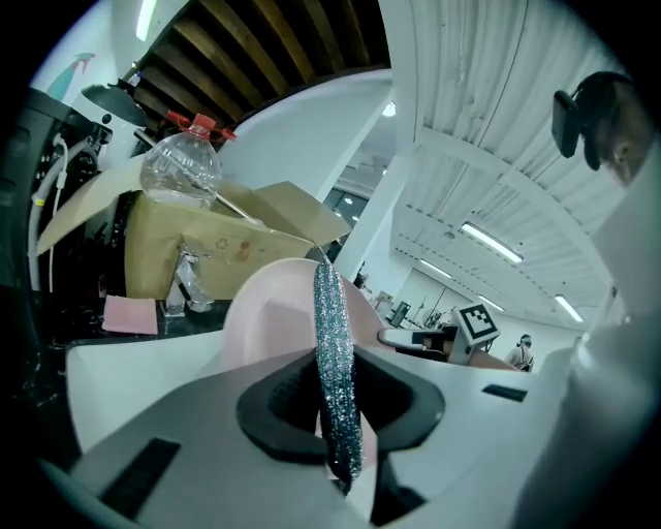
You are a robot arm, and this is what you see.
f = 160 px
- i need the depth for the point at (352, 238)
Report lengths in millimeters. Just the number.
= 1650
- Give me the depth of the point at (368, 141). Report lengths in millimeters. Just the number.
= 2397
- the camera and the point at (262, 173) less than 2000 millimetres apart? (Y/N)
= Y
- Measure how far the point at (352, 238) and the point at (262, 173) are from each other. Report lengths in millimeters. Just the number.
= 1057
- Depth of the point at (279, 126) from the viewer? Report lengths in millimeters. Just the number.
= 1120
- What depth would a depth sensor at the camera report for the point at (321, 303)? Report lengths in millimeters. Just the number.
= 97
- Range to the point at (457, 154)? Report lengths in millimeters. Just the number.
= 1155
